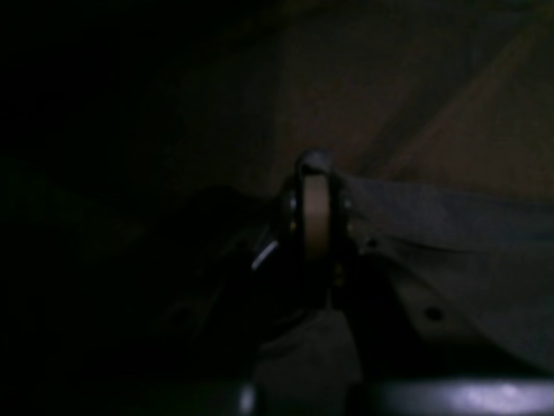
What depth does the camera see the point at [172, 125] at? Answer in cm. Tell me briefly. In this image, the depth of the point at [172, 125] is roughly 19.6 centimeters.
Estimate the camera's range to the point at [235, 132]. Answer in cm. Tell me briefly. The range from the camera to the point at [235, 132] is 20.2 centimeters.
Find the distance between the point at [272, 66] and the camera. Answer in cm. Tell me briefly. Seen from the camera, the point at [272, 66] lies at a depth of 20.5 centimeters.
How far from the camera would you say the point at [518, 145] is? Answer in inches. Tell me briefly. The range from the camera to the point at [518, 145] is 9.6 inches.
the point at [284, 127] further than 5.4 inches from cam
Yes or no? Yes.
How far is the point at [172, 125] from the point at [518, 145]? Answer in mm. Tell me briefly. The estimated distance from the point at [518, 145] to the point at [172, 125] is 271 millimeters.
